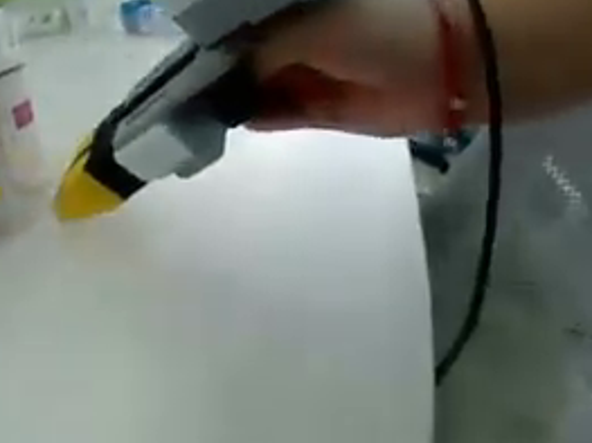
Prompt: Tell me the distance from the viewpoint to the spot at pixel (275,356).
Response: 17.8 cm

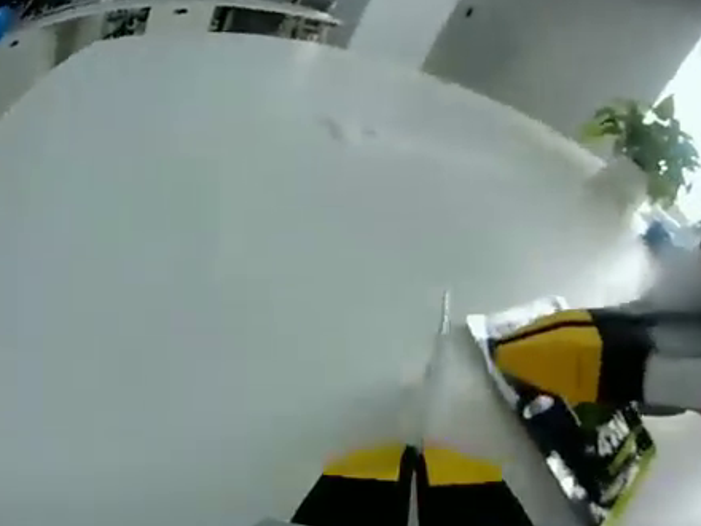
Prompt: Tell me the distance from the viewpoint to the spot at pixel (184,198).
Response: 19.2 cm

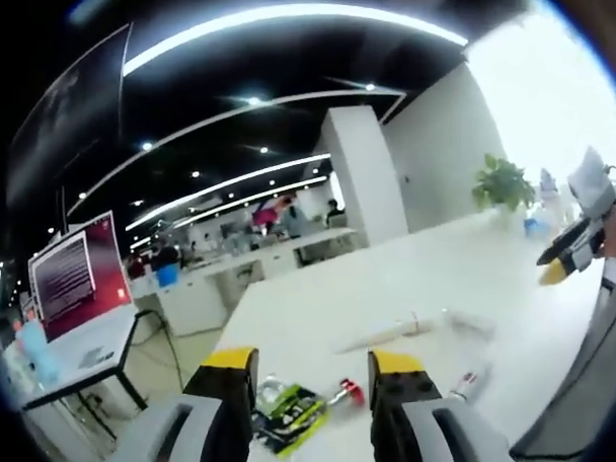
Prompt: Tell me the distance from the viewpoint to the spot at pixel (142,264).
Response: 406.4 cm

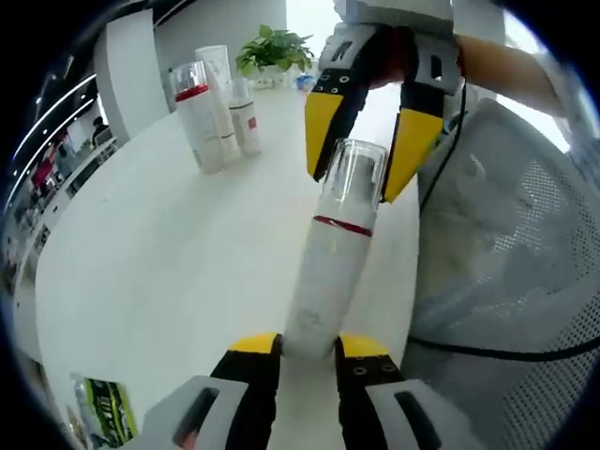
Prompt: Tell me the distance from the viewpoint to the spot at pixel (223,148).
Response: 22.7 cm

